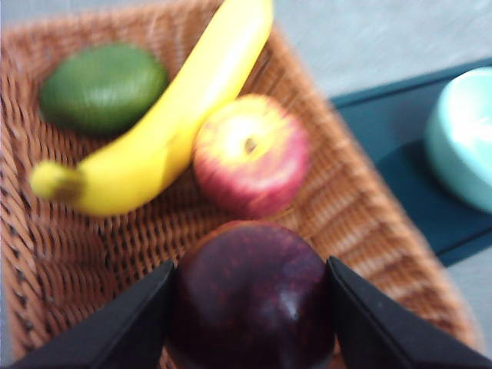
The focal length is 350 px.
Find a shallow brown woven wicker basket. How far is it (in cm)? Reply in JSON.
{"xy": [69, 260], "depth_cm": 18.4}
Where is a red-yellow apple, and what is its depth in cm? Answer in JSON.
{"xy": [251, 145], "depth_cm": 19.4}
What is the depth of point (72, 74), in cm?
21.9
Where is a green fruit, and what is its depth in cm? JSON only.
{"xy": [101, 90], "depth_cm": 21.7}
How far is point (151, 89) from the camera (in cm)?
23.1
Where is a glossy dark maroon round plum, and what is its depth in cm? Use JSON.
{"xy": [250, 304], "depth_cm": 9.6}
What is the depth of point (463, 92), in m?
0.28
